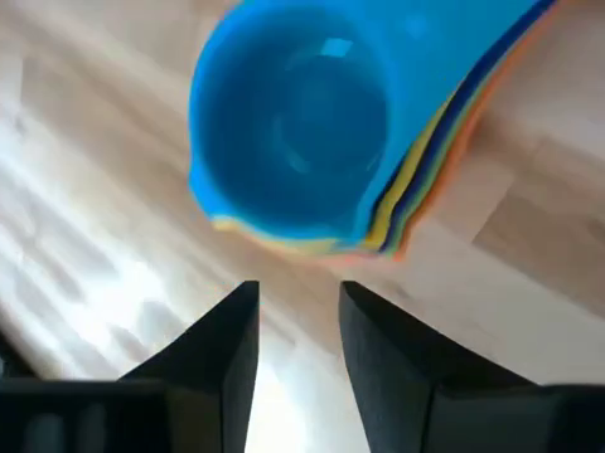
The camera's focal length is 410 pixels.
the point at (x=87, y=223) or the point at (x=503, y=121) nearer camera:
the point at (x=503, y=121)
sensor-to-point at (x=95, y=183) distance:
10 inches
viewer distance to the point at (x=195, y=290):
9 inches
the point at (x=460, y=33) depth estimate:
4 inches
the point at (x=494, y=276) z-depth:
6 inches
